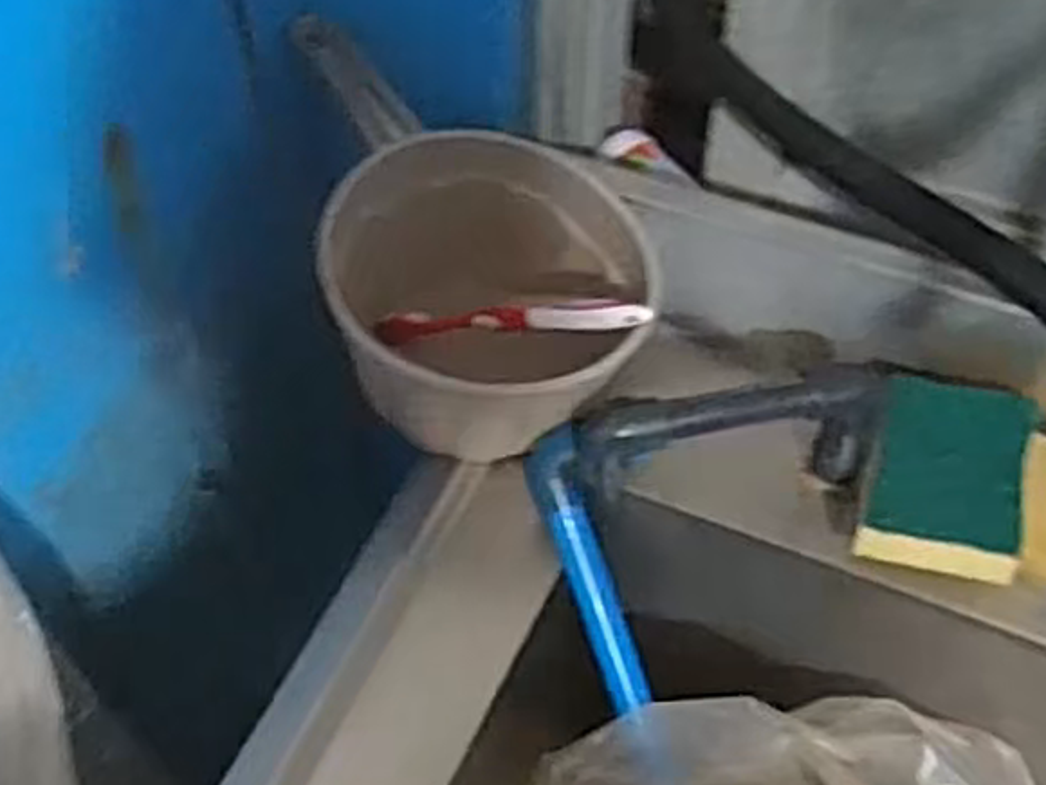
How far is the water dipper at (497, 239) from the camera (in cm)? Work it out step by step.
Edge pixels: (297, 20), (522, 452)
True size ≈ 26.6 cm
Apparent size = √((522 - 297)² + (452 - 20)²) = 487 px
Focal length ≈ 1290 px
Distance from the camera = focal length · true size / apparent size = 1290 · 26.6 / 487 = 70.5 cm
